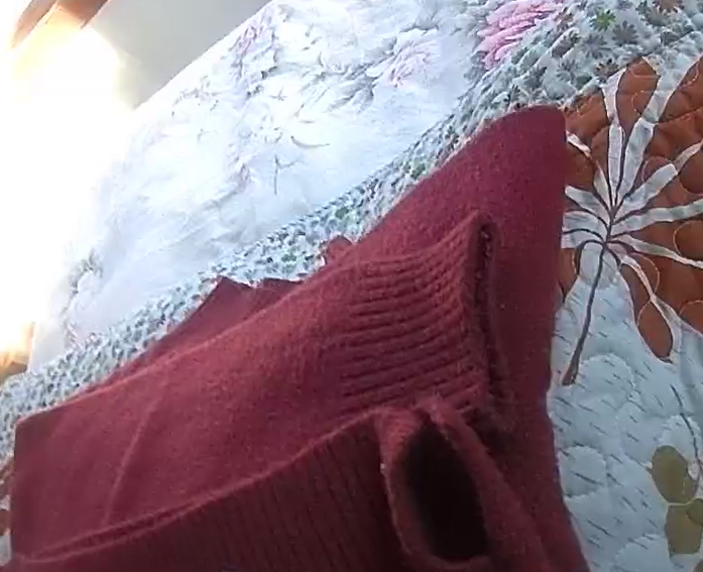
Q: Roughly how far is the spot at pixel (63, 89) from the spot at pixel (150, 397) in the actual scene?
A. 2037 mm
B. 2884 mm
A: A.
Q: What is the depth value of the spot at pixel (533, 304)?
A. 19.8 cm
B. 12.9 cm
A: A.
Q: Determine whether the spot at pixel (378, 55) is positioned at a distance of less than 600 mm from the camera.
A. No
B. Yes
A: A.
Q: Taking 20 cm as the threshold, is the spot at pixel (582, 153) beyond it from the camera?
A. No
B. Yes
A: B.
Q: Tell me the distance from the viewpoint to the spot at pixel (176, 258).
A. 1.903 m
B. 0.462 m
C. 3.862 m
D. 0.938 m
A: D.
